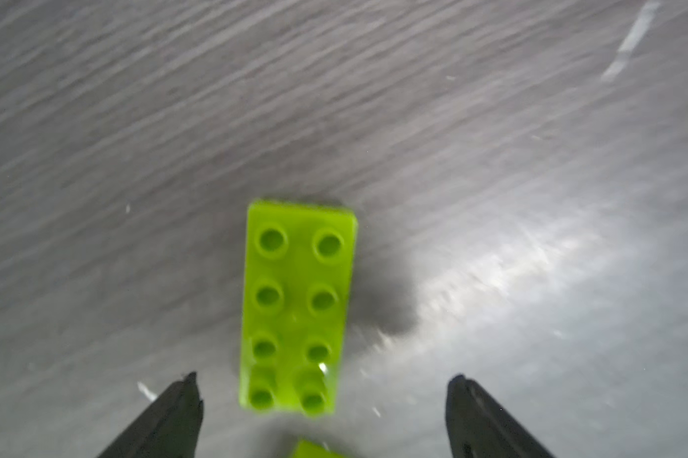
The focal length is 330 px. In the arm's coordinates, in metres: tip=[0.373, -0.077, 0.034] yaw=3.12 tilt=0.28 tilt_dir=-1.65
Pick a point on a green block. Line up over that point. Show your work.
Green block: at (299, 239)
Where the gripper would land: (316, 385)
Offset right in the picture ~ -0.005 m
Offset up in the picture ~ 0.043 m
Picture right, in the arm's axes = (cos(yaw), sin(yaw)) = (cos(3.12), sin(3.12)) = (-1.000, 0.022)
Picture up, in the arm's axes = (-sin(yaw), cos(yaw)) = (-0.022, -1.000)
Move = offset right * picture right + offset up * picture up = -0.005 * (-1.000, 0.022) + 0.043 * (-0.022, -1.000) = (0.004, -0.043) m
Goal = tip + move = (0.373, -0.077) + (0.004, -0.043) = (0.377, -0.120) m
Length of the move = sqrt(0.004**2 + (-0.043)**2) = 0.043 m
Lined up to begin with (within 0.02 m)? 0.043 >= 0.02, so no
